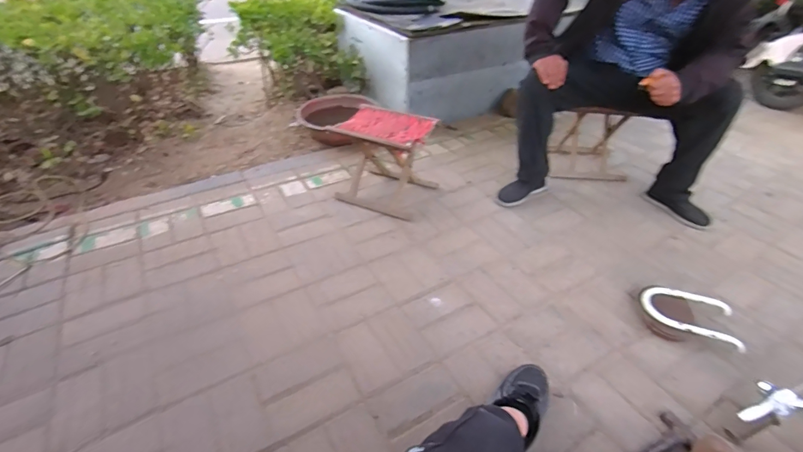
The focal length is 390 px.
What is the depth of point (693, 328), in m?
1.010
